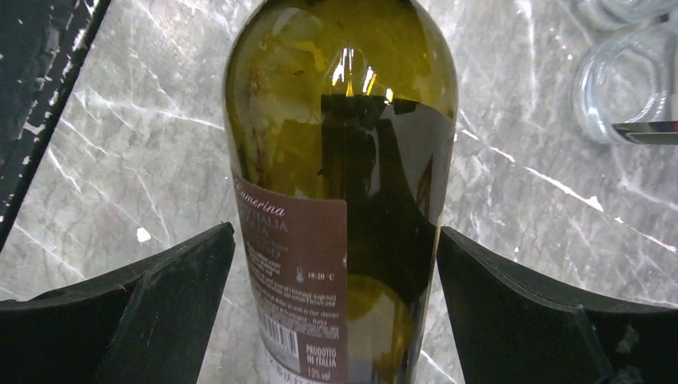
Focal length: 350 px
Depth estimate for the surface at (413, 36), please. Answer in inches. 3.9 inches.
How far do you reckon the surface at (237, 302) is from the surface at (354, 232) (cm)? roughly 19.7 centimeters
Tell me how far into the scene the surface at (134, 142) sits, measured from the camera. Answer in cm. 23.0 centimeters, roughly.
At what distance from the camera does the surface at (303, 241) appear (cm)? I'd estimate 9.8 centimeters.
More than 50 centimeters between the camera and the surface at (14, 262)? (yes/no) No.
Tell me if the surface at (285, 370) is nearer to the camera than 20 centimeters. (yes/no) Yes.
